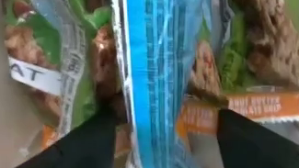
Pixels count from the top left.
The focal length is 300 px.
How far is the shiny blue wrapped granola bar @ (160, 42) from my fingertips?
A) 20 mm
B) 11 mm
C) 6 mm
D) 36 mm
D
